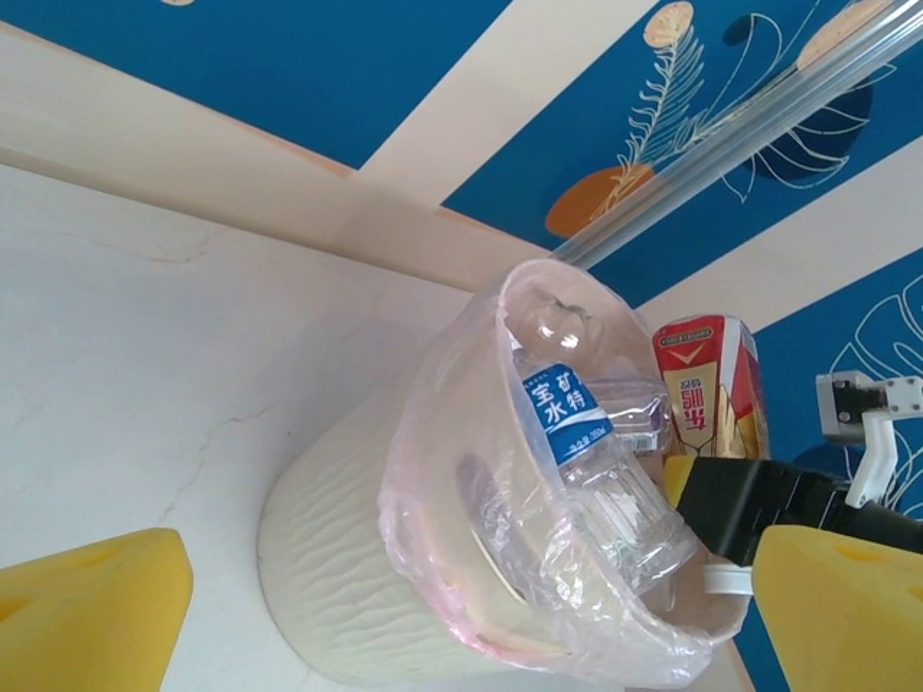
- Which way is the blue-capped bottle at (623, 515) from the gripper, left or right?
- Right
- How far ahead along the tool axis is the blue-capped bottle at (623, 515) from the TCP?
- 6in
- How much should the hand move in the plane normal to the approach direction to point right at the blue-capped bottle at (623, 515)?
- Right: 3in / down: 5in
